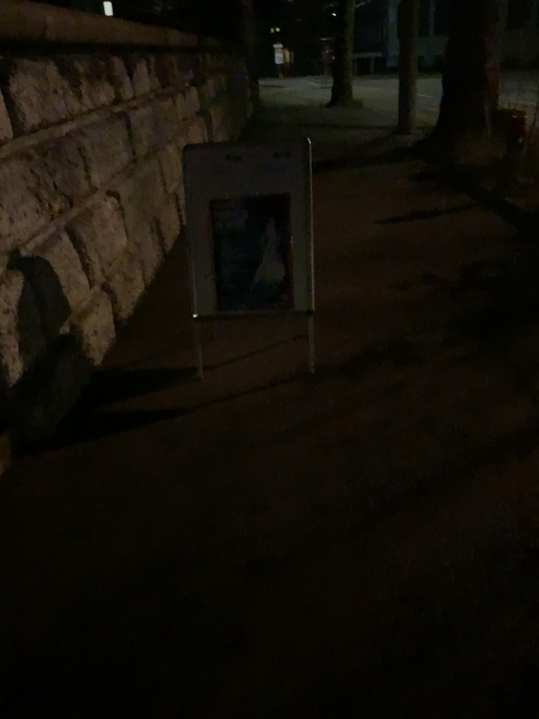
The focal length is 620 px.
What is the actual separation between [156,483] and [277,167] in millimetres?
1674

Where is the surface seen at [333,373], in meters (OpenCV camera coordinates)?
(0.34, 0.08, 3.32)

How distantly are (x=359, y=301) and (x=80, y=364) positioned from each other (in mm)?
1986

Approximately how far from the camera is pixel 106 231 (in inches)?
155

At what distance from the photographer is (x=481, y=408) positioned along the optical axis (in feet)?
9.39

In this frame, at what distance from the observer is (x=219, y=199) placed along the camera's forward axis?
3.14 meters

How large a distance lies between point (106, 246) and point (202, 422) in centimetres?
159

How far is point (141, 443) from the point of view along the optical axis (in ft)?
9.10

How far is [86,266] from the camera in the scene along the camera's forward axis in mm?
3501

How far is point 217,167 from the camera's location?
314 cm

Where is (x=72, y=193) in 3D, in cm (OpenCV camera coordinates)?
(-108, -90, 337)

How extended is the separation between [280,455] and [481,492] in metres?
0.81

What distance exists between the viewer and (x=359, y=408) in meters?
2.96

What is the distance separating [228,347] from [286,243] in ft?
2.72

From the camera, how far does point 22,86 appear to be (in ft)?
9.67

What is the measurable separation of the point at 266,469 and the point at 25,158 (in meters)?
1.79

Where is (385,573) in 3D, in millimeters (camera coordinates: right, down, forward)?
(361, 668, 1941)

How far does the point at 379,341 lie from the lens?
366 cm
